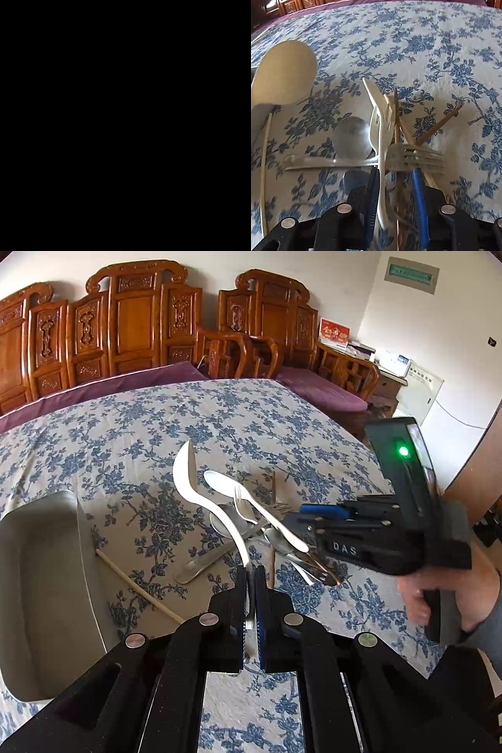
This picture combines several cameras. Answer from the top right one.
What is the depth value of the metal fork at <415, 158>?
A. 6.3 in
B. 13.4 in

A

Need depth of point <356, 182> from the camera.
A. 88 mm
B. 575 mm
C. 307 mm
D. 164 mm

D

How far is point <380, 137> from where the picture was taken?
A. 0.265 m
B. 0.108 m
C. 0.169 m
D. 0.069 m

C

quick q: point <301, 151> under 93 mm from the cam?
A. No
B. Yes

A

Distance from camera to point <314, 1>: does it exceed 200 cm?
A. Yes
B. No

B

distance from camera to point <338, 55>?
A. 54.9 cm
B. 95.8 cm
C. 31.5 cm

C

